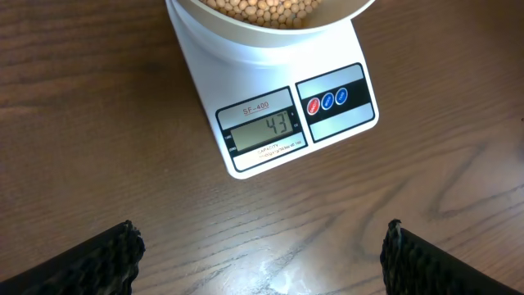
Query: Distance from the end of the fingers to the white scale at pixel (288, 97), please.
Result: Close to 6.1 inches.
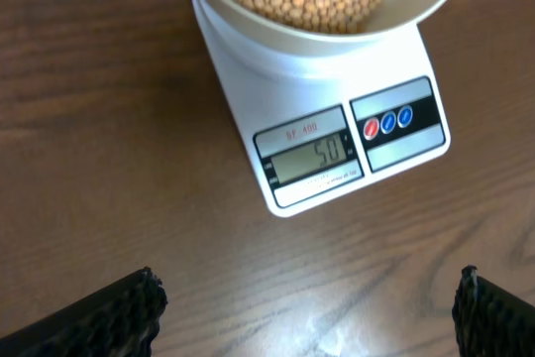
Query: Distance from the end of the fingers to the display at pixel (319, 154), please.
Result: Close to 5.6 inches.
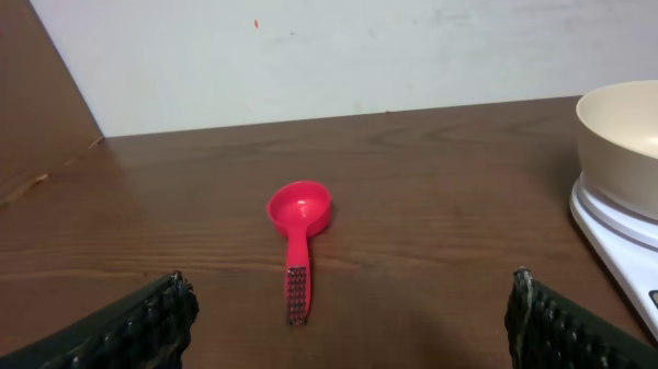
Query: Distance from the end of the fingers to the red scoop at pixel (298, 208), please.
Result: Close to 11.6 inches.
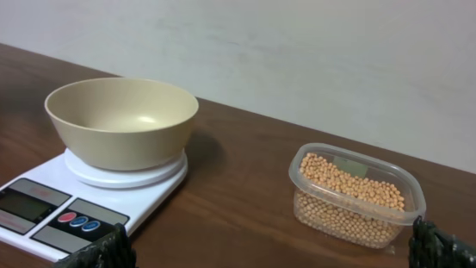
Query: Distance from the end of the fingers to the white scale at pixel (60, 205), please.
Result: Close to 11.4 inches.
